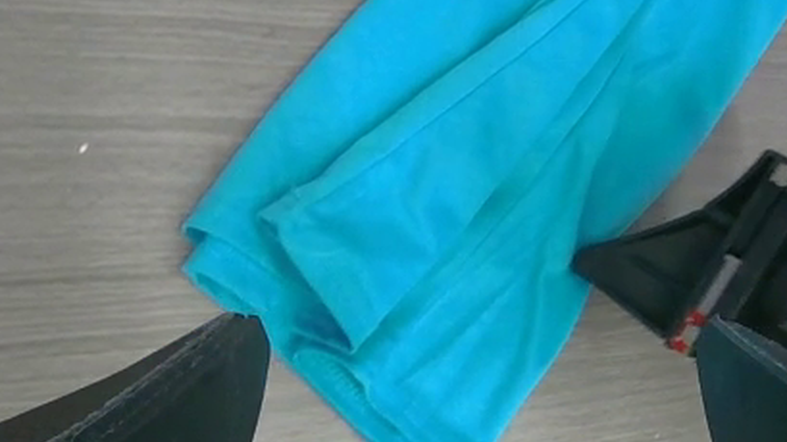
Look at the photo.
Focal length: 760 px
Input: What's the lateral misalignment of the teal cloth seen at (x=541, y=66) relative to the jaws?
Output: I'd say 2.8 cm right.
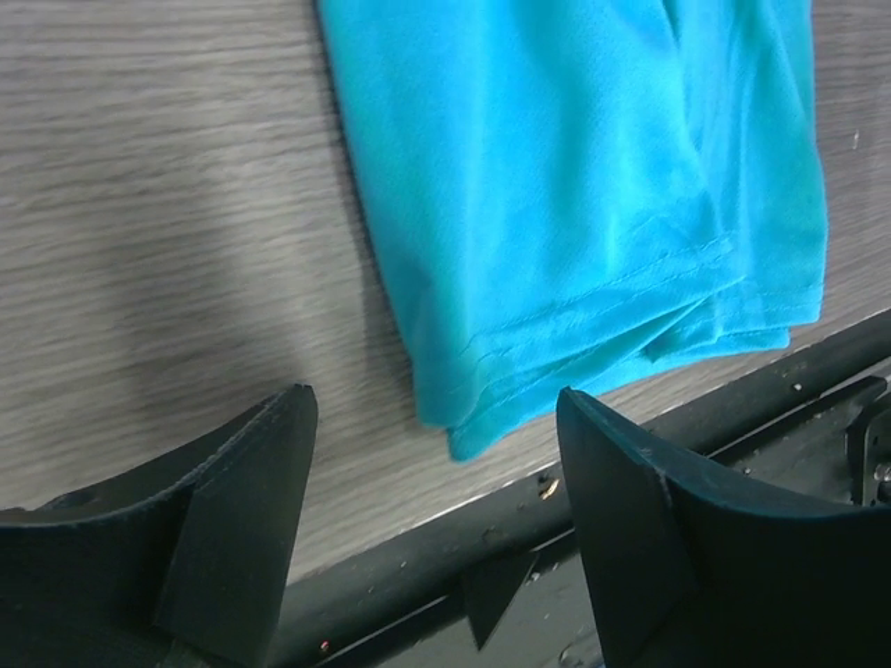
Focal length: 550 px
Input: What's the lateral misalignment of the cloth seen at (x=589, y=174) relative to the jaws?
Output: I'd say 4.8 cm right.
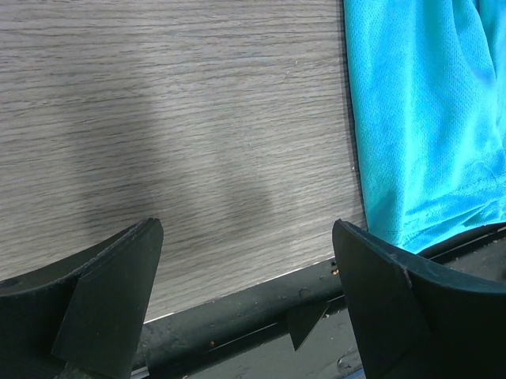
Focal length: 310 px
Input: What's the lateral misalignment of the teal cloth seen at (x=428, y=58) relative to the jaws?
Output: I'd say 11.3 cm right.
